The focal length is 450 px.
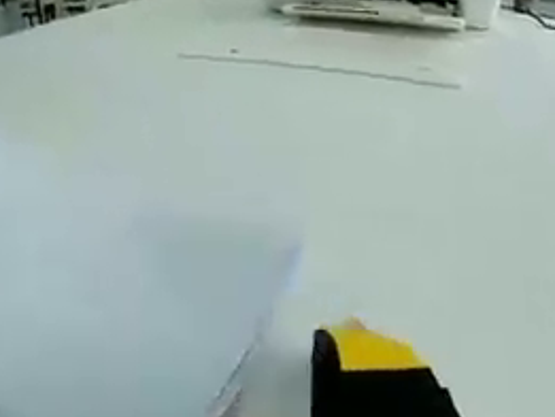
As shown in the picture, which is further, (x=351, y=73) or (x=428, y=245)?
(x=351, y=73)

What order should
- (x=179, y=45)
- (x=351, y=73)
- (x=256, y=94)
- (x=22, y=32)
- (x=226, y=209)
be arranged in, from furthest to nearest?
(x=22, y=32)
(x=179, y=45)
(x=351, y=73)
(x=256, y=94)
(x=226, y=209)

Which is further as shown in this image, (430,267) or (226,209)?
(226,209)

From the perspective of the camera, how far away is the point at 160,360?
12.8 cm

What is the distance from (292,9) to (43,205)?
0.496 m

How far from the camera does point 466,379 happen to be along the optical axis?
0.402 ft

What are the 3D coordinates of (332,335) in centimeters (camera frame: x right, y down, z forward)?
(1.5, 3.2, 11.1)

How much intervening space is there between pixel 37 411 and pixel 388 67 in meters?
0.387

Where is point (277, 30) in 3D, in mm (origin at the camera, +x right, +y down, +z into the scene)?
(7, -225, 547)

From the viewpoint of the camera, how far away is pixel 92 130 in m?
0.276

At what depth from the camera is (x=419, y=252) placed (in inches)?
6.93

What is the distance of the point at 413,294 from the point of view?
0.511 feet

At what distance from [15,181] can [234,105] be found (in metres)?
0.162

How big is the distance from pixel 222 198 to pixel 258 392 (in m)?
0.106

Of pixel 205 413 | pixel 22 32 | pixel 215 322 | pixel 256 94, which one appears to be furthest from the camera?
pixel 22 32

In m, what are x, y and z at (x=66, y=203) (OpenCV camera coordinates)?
(-0.101, -0.001, 0.199)

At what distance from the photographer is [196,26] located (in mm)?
596

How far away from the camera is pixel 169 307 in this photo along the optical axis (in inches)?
5.82

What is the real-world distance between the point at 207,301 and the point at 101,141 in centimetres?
15.7

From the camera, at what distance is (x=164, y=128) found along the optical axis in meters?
0.279

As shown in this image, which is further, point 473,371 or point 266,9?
point 266,9

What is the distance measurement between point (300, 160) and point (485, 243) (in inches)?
4.34

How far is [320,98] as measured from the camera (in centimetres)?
32.7
